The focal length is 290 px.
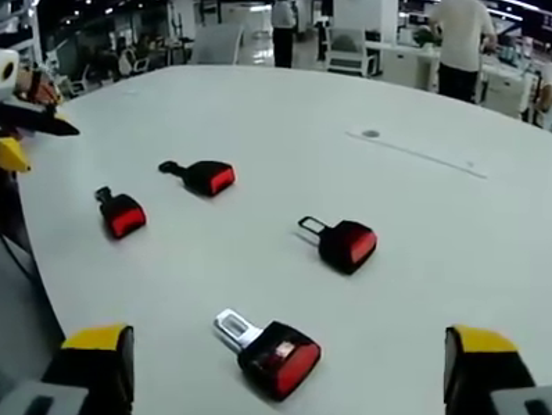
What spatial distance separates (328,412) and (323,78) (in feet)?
3.748

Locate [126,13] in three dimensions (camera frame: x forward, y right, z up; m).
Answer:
(4.744, -3.294, 4.231)

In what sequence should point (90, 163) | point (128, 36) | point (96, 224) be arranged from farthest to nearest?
point (128, 36), point (90, 163), point (96, 224)

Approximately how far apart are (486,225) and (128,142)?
0.715 meters

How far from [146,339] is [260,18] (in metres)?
7.073

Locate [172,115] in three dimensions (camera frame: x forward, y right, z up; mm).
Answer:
(746, -286, 252)

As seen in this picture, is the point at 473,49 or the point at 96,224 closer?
the point at 96,224

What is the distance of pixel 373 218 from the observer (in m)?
0.351

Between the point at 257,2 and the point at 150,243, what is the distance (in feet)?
23.762

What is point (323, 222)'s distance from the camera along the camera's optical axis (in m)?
0.349

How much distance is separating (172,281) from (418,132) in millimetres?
579

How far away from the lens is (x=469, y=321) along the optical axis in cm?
21.7

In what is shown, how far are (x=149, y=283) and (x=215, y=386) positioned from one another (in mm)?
134

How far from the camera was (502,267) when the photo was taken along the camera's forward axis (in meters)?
0.263

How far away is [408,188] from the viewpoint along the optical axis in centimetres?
40.6

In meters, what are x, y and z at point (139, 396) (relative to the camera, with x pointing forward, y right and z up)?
(0.178, -0.108, -0.150)

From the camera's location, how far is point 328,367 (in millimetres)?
203

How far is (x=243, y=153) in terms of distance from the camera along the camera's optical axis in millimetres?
515

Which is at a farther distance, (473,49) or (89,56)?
(89,56)

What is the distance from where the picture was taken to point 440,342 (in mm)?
206

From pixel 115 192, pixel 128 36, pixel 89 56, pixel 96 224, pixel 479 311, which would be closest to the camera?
pixel 479 311

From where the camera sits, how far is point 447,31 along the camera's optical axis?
1.908 meters

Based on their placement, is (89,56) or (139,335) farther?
(89,56)
